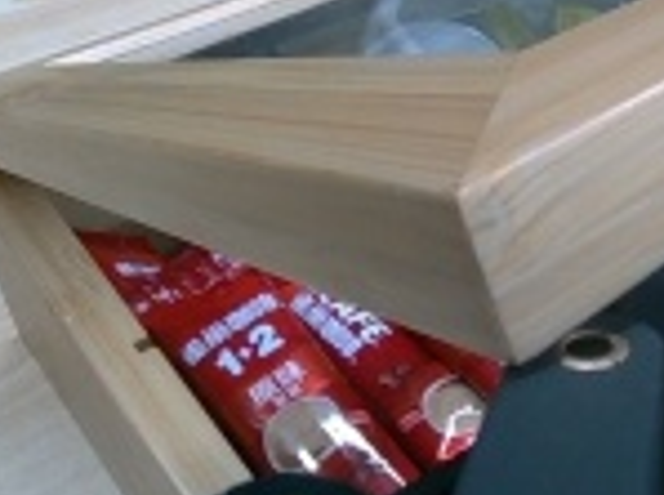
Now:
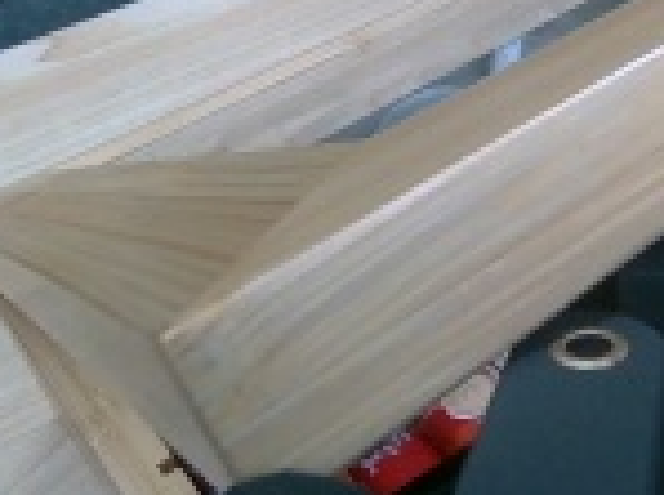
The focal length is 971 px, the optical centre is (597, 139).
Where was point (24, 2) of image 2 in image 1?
out of view
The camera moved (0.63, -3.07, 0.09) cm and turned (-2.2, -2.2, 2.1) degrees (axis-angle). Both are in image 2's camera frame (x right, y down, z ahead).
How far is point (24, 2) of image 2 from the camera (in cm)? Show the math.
Match in image 1: out of view, so can't triangulate
Estimated depth: about 139.0 cm
